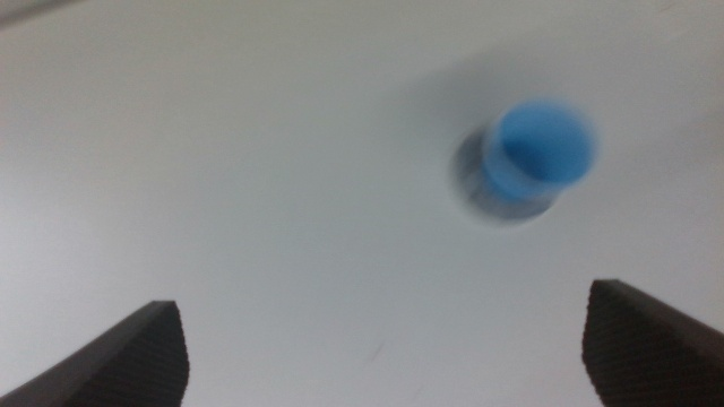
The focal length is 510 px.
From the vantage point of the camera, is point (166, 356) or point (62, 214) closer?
point (166, 356)

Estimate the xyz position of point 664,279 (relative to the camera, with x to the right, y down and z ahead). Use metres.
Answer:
(0.230, 0.057, 0.398)

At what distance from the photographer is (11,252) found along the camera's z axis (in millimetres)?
412

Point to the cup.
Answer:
[542,153]

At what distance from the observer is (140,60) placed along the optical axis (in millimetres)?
450

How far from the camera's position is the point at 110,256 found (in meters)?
0.408

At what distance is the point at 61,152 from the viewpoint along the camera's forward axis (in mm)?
432

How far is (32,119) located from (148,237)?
6.04 inches

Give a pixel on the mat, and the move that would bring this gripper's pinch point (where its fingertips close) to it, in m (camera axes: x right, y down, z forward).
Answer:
(481,192), offset (0.089, -0.039, 0.297)

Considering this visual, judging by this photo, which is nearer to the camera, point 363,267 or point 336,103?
point 363,267

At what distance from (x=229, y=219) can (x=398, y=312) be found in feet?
0.506

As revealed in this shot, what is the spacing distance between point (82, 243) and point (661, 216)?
0.463m

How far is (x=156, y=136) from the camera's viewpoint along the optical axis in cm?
43.3

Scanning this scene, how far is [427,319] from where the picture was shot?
0.393m

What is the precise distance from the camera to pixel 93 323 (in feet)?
1.301

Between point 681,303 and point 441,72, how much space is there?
10.37 inches

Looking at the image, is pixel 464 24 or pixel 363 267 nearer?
pixel 363 267

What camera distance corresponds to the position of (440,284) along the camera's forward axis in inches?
15.73

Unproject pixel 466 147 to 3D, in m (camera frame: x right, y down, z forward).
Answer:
(0.082, -0.049, 0.425)
